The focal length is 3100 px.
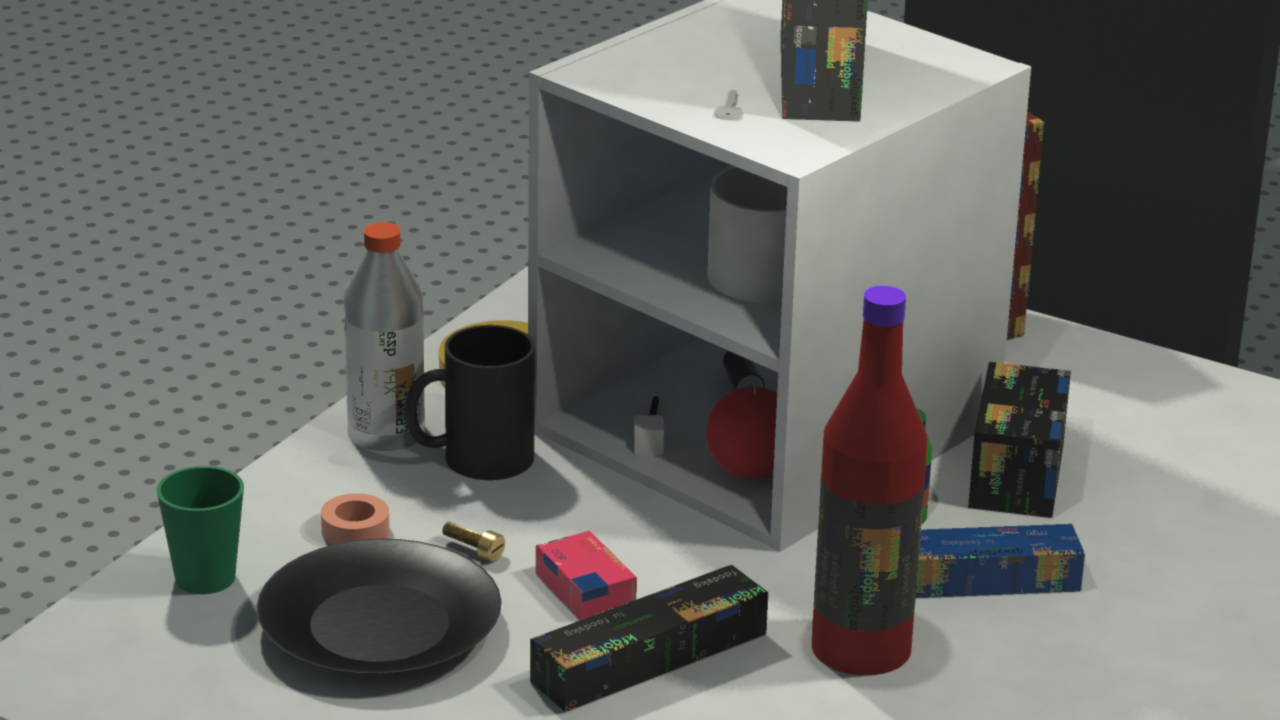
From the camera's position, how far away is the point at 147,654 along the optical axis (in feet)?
7.61

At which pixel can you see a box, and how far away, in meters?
(1019, 439), 2.487 meters

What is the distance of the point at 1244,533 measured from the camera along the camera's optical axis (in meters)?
2.50

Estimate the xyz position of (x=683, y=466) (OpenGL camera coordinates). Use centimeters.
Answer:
(3.6, -8.8, -255.5)

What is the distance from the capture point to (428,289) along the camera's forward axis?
4530mm

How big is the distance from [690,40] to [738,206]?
0.17m

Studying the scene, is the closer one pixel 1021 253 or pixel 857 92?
pixel 857 92

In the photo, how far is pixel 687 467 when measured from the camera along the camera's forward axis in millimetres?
2554

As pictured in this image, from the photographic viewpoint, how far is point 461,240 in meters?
4.67

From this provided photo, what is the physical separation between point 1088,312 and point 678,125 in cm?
194.2

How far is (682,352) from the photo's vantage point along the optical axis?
2727 mm

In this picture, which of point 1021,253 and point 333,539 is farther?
point 1021,253

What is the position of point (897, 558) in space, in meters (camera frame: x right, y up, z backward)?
(0.189, -0.146, -2.270)

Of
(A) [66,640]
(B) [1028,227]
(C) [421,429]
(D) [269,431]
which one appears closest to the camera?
(A) [66,640]

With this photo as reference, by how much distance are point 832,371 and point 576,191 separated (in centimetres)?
27.7

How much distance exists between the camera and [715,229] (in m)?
2.47

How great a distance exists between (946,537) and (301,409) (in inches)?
75.89

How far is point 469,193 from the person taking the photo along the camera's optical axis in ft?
15.80
